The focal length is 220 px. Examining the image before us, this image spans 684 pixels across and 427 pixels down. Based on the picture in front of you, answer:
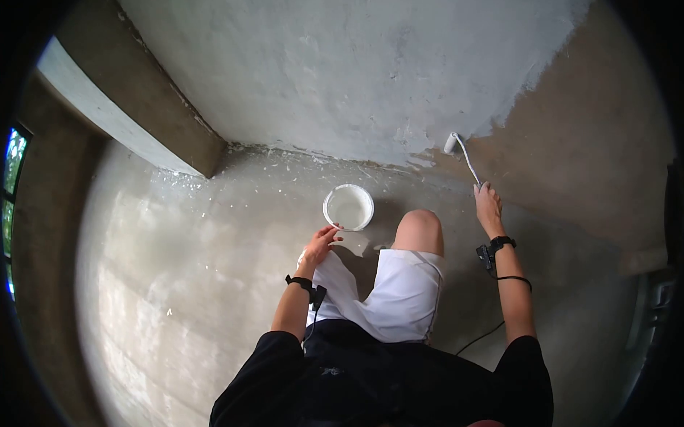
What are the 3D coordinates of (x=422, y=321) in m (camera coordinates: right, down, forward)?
(0.187, 0.252, 0.454)

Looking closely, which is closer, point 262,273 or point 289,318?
point 289,318

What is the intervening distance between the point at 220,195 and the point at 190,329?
710 mm

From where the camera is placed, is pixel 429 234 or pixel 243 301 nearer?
pixel 429 234

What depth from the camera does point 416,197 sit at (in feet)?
3.318

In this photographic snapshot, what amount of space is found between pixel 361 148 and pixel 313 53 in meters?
0.481

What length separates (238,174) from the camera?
1.032 meters

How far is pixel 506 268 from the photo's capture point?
40.8 centimetres

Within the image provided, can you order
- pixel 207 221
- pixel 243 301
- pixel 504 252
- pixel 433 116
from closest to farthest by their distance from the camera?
pixel 504 252 → pixel 433 116 → pixel 243 301 → pixel 207 221

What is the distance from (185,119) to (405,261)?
100.6cm

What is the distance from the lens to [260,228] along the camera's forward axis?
0.957 metres

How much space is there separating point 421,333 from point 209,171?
3.836ft

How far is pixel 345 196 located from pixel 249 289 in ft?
1.880

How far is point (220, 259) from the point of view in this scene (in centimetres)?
91.1

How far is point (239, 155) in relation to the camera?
41.88 inches

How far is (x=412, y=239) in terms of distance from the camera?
0.454 meters

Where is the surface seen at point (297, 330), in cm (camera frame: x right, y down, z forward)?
(-9.3, 24.7, 41.7)

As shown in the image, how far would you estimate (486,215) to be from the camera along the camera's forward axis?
0.511m

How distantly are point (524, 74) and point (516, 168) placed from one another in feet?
1.525

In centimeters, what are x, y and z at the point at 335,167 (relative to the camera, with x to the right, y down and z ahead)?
(-3.0, -21.3, 102.1)

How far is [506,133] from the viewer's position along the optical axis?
52.6 cm

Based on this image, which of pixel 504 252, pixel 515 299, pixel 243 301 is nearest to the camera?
pixel 515 299

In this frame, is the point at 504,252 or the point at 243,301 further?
the point at 243,301
